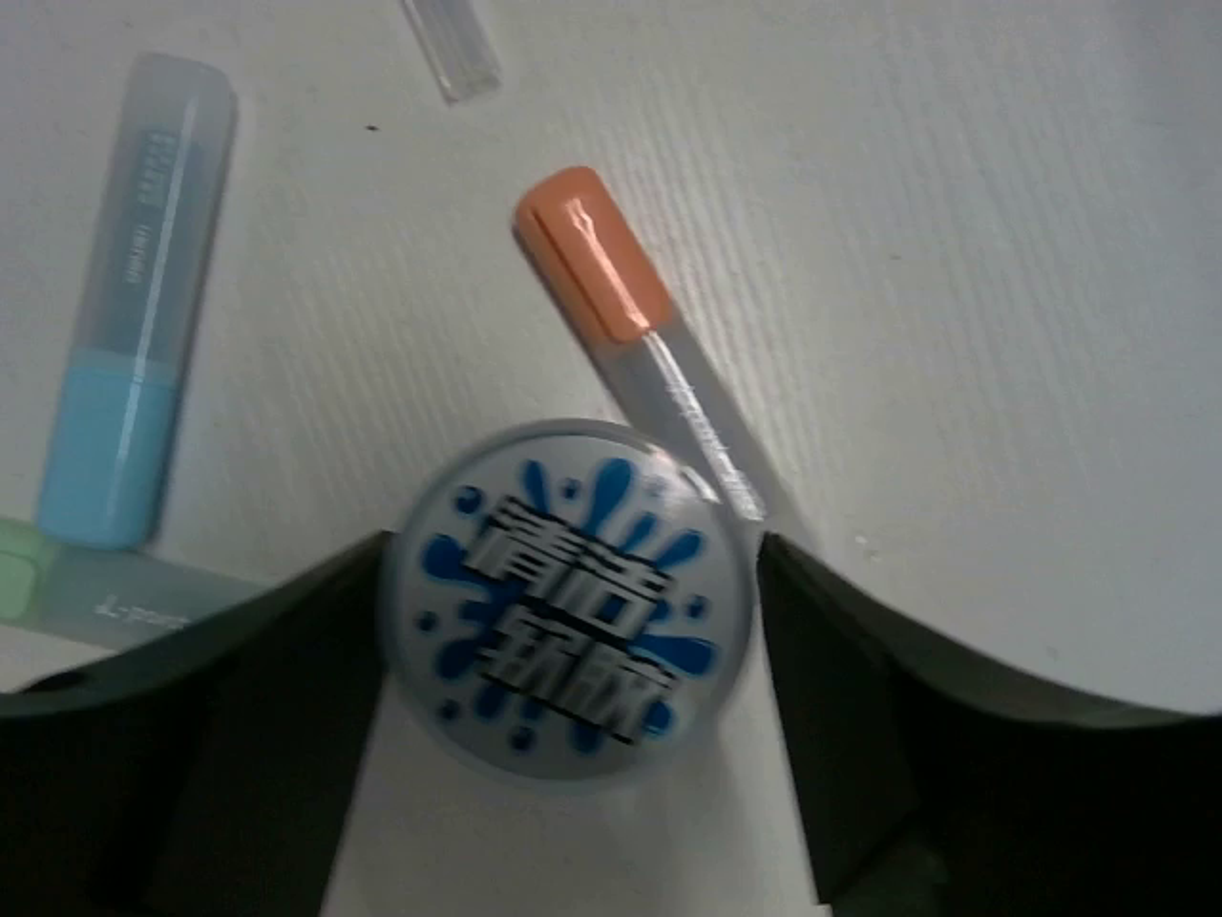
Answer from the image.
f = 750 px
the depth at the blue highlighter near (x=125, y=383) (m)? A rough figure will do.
about 0.17m

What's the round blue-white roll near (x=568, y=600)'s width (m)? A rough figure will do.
about 0.06m

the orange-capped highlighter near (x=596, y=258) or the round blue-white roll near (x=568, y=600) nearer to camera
the round blue-white roll

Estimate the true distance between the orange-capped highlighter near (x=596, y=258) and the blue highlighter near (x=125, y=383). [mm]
about 114mm

